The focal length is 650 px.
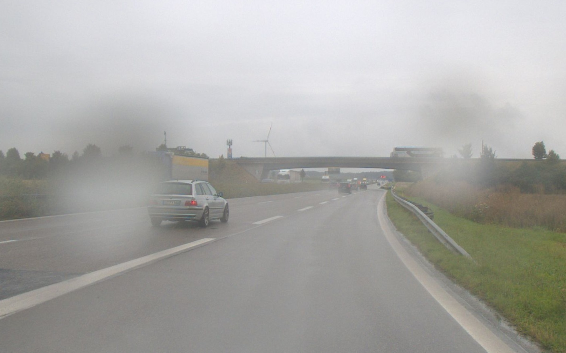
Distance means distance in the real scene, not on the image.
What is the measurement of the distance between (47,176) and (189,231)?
11.1 meters

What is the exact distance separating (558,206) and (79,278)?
21.9 m

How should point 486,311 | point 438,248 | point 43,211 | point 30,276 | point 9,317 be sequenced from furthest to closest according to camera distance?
1. point 43,211
2. point 438,248
3. point 30,276
4. point 486,311
5. point 9,317

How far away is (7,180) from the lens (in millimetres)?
24381

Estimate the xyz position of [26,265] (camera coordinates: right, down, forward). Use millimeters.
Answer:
(-4197, 1390, 10612)

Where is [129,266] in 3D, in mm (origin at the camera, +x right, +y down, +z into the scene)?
(-2530, 1421, 10759)

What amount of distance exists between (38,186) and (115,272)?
17.9m

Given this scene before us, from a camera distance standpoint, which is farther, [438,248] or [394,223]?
[394,223]

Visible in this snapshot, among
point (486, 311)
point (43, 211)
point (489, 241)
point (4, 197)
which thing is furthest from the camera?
point (43, 211)

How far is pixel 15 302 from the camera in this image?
7.53 metres

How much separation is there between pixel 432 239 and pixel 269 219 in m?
8.49

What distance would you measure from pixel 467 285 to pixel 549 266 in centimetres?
398

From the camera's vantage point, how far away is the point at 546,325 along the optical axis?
7232 mm

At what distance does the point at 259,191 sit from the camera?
66582 mm

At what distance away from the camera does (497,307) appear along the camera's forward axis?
831 centimetres

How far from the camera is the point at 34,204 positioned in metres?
23.4

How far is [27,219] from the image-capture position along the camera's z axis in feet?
72.3

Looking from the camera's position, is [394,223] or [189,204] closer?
[189,204]

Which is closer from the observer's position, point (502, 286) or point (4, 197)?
point (502, 286)

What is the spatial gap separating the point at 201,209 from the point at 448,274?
994 cm

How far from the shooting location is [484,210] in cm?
3061

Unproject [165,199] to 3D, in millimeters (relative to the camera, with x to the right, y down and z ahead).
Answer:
(-3294, 604, 18181)

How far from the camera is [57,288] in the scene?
28.1ft
